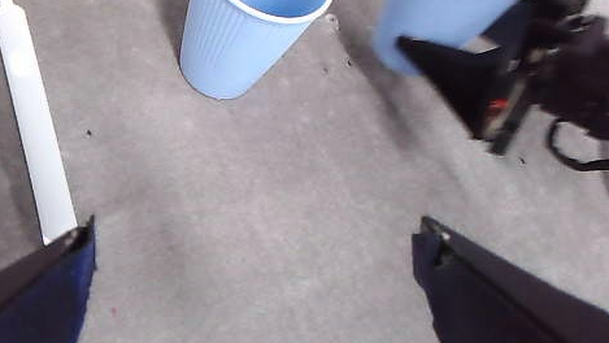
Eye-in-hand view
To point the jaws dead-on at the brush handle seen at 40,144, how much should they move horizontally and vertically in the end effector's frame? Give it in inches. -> left: 4.8 inches, down: 2.3 inches
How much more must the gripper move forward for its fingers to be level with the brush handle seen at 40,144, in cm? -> about 19.5 centimeters
